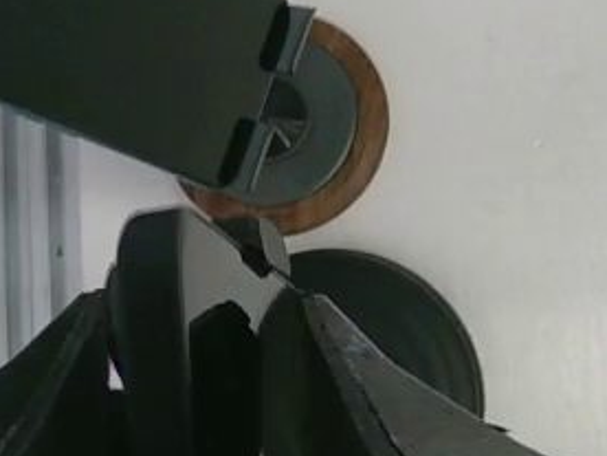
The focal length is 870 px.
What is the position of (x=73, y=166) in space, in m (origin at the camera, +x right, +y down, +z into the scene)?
(-0.106, -0.028, 0.389)

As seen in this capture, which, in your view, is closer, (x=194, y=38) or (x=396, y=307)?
(x=194, y=38)

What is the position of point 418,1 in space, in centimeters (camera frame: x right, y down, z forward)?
(4.6, -9.2, 35.6)

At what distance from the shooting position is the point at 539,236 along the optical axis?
0.336m

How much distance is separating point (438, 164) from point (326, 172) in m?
0.044

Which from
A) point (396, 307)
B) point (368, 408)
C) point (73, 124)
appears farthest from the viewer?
point (396, 307)

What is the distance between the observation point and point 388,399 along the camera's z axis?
9.8cm

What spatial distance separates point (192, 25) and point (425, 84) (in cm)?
12.9

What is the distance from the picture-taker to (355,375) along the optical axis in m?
0.106

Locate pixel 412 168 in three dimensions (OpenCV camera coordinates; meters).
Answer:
(0.042, -0.024, 0.349)

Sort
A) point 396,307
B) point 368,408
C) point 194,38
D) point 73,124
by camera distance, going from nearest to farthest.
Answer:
point 368,408
point 73,124
point 194,38
point 396,307

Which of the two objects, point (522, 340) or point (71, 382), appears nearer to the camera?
point (71, 382)

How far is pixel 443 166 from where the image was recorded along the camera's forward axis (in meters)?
0.347

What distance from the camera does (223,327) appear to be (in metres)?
0.120

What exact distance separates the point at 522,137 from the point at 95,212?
18.1 centimetres

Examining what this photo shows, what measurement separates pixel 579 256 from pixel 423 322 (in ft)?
0.207

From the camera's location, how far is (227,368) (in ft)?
0.391

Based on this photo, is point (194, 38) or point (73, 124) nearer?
point (73, 124)

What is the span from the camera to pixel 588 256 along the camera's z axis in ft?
1.089

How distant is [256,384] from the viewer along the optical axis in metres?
0.131

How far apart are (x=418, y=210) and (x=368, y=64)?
0.062m

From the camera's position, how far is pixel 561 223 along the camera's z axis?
33.5 cm

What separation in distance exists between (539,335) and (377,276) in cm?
6.4
